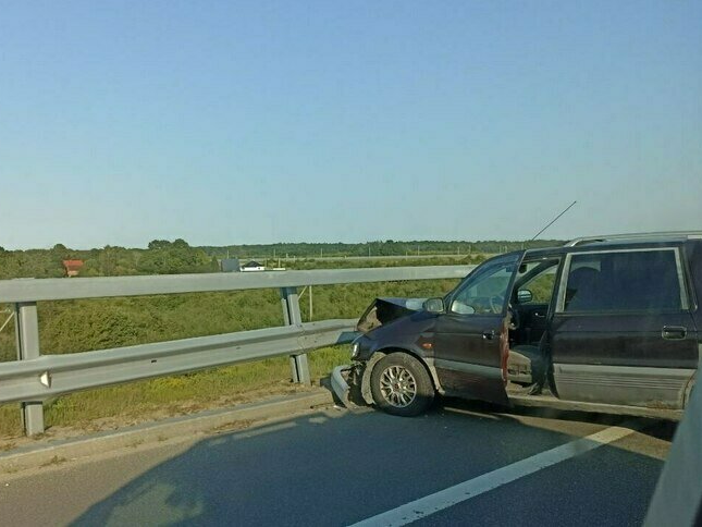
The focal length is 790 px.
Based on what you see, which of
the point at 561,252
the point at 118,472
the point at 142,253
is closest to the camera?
the point at 118,472

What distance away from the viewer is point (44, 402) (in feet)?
22.0

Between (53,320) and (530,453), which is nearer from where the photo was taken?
(530,453)

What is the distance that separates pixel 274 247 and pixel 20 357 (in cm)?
666

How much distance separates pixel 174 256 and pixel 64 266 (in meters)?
1.43

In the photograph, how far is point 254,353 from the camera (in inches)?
330

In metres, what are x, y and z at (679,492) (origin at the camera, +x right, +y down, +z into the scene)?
(0.65, 0.46, 1.60)

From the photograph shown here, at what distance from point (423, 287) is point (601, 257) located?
7.31 metres

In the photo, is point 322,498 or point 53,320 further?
point 53,320

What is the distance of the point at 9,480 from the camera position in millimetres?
5810

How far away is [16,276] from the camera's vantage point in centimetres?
765

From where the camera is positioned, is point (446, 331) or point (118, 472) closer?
point (118, 472)

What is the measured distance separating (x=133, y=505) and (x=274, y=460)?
1384 millimetres

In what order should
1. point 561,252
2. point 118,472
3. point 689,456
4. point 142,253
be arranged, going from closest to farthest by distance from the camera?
point 689,456 < point 118,472 < point 561,252 < point 142,253

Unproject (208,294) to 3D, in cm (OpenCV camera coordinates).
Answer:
(-205, 45, 1120)

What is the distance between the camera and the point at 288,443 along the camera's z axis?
691cm

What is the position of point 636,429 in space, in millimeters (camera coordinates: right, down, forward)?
(2534, 1478, 7134)

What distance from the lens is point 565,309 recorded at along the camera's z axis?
6.88 meters

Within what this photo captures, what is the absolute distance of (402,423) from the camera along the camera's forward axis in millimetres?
7714

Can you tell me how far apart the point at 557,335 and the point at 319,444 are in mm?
2253

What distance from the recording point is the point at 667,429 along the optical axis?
7108 mm

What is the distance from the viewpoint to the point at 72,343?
848 cm

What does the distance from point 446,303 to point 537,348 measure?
978 mm
